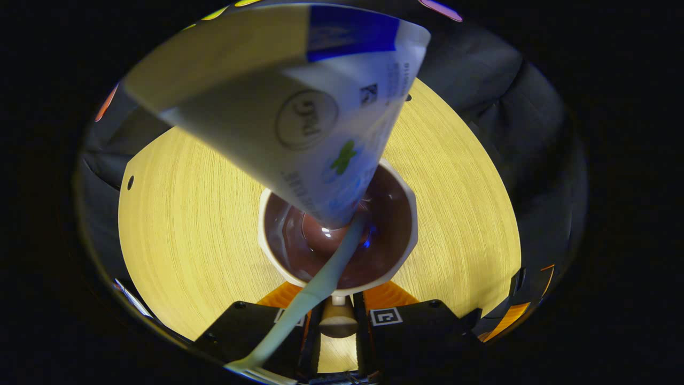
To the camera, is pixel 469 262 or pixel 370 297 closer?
pixel 370 297

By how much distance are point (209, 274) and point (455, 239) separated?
380 mm

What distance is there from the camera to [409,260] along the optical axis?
19.5cm

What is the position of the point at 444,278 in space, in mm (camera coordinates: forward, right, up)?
(181, 148, -131)

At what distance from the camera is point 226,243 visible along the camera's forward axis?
0.638 feet

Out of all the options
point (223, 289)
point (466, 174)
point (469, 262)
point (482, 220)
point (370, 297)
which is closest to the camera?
point (370, 297)

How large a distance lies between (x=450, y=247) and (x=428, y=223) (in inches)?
2.25

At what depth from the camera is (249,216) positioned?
0.21 meters

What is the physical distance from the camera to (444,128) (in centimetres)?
36.0

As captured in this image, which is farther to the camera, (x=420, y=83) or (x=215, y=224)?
(x=420, y=83)

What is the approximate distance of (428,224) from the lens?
0.22 meters

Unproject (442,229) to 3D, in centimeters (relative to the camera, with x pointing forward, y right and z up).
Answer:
(22.2, 15.5, -5.6)

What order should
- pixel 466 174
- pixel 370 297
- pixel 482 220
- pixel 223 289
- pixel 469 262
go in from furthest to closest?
pixel 466 174
pixel 482 220
pixel 469 262
pixel 223 289
pixel 370 297

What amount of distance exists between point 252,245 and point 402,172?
0.26 m

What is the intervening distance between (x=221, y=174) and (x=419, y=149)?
1.232ft

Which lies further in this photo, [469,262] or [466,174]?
[466,174]

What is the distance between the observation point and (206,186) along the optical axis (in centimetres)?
22.0

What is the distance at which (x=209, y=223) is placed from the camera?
0.20 m

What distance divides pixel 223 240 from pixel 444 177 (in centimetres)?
39.6

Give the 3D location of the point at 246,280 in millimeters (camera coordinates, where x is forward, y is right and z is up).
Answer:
(179, -126, -129)

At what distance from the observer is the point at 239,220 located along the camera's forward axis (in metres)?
0.21

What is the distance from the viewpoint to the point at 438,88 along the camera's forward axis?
1.060ft

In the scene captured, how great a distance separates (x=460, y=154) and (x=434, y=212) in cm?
23.6
